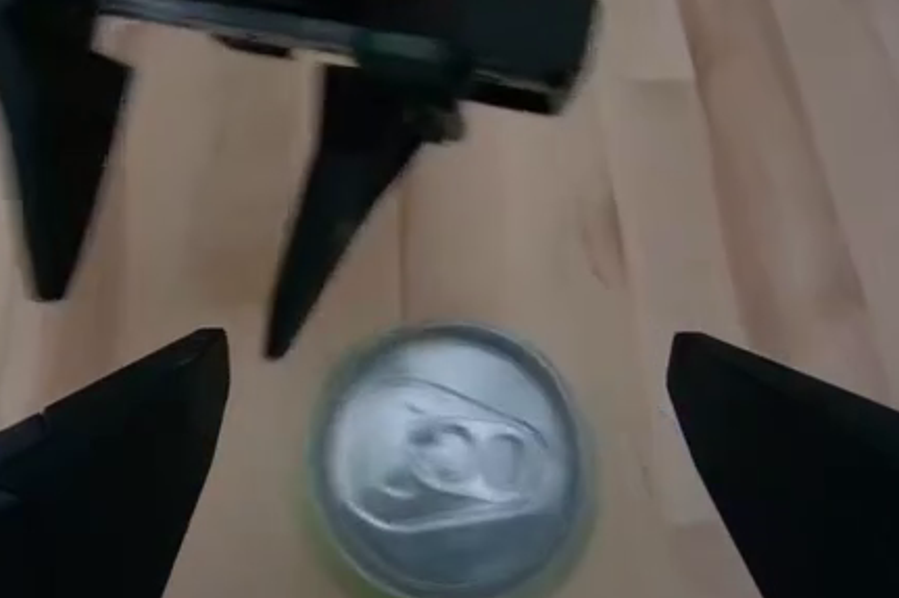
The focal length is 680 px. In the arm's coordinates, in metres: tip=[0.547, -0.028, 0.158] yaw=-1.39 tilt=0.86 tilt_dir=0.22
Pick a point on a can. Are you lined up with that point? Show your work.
Can: pixel (451, 461)
Going straight down, the gripper lands at: (446, 501)
Offset right in the image ≈ 0.003 m
Offset up in the image ≈ 0.014 m
Image right, in the arm's axes = (cos(yaw), sin(yaw)) = (cos(-1.39), sin(-1.39)) = (0.180, -0.984)
Image up, in the arm's axes = (-sin(yaw), cos(yaw)) = (0.984, 0.180)
Move = offset right · image right + offset up · image up = 0.003 · (0.180, -0.984) + 0.014 · (0.984, 0.180) = (0.014, 0.000) m
Target = tip + move = (0.547, -0.028) + (0.014, 0.000) = (0.561, -0.028) m
Length of the move = √(0.014² + 0.000²) = 0.014 m
Lined up (within 0.02 m)? 0.014 < 0.02, so yes
